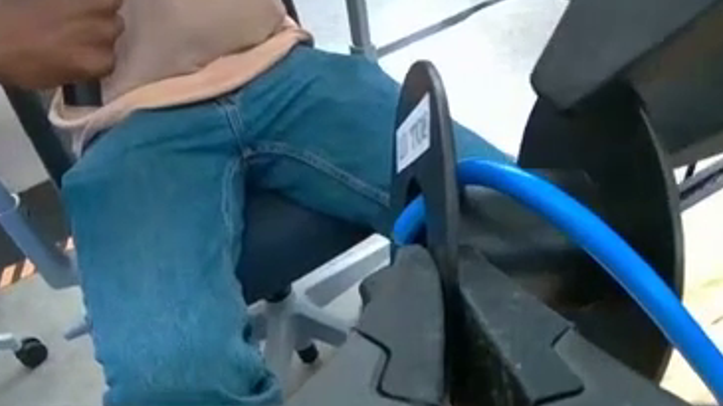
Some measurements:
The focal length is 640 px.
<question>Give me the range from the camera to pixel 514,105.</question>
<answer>approx. 6.2 feet</answer>
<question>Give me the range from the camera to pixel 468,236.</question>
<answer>approx. 0.4 feet</answer>
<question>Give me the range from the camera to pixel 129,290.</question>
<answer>approx. 2.2 feet</answer>
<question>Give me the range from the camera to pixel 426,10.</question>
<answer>approx. 8.6 feet</answer>
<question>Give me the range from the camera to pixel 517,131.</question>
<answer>approx. 5.9 feet</answer>
